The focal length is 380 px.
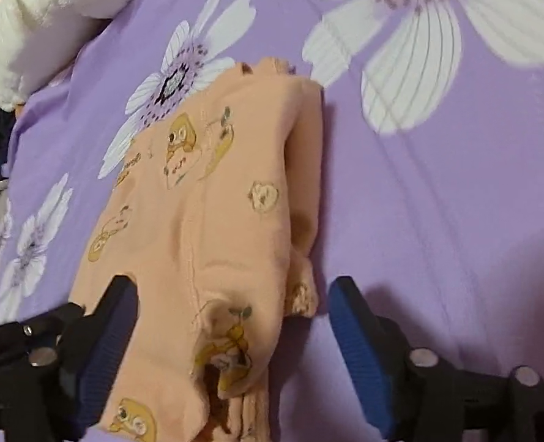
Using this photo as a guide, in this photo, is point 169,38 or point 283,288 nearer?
point 283,288

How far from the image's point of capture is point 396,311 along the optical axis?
0.426 ft

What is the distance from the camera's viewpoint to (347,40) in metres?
0.219

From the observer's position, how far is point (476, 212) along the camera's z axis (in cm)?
12.5

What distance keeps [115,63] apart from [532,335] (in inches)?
23.80

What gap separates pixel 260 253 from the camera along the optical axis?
0.144 m

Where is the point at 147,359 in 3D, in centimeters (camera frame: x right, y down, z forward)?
(-6.0, 6.9, 16.9)

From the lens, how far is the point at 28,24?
17.75 inches

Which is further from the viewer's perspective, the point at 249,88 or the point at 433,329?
the point at 249,88

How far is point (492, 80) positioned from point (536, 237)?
77 mm

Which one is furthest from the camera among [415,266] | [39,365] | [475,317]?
[415,266]

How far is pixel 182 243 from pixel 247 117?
6.9 cm

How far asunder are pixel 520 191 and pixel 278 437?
5.13 inches

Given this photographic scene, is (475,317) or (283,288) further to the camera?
(283,288)

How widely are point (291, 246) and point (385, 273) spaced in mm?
42

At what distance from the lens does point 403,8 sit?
0.645 feet

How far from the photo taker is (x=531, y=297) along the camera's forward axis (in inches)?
3.91

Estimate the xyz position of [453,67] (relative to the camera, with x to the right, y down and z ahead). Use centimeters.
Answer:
(9.1, -7.2, 15.7)

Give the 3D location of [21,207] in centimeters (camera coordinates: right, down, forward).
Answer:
(-46.1, -1.6, 58.4)

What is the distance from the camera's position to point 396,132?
165 mm

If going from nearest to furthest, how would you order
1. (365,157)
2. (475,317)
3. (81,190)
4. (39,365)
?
1. (39,365)
2. (475,317)
3. (365,157)
4. (81,190)

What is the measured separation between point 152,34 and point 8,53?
28.9cm

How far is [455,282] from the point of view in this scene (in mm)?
120
